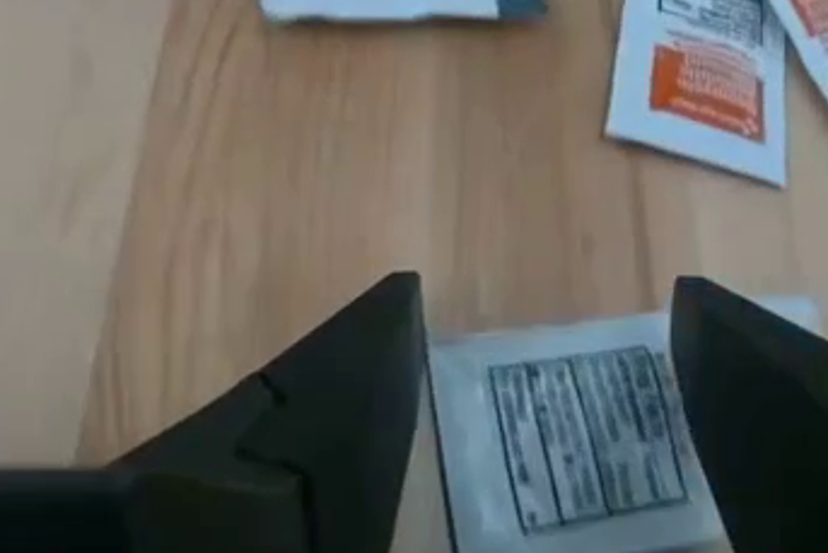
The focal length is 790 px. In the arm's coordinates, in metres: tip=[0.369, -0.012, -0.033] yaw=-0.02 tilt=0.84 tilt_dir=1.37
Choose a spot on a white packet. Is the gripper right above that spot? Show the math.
White packet: at (590, 435)
Going straight down, the gripper lands at: (543, 307)
Error right in the image ~ 0.005 m
Error up in the image ~ -0.017 m
Image right, in the arm's axes = (cos(yaw), sin(yaw)) = (cos(-0.02), sin(-0.02)) = (1.000, -0.020)
Image up, in the arm's axes = (-sin(yaw), cos(yaw)) = (0.020, 1.000)
Move = error right * image right + error up * image up = 0.005 * (1.000, -0.020) + (-0.017) * (0.020, 1.000) = (0.005, -0.017) m
Goal = tip + move = (0.369, -0.012) + (0.005, -0.017) = (0.374, -0.029) m
Length of the move = sqrt(0.005**2 + (-0.017)**2) = 0.018 m
Lined up (within 0.02 m)? 0.018 < 0.02, so yes
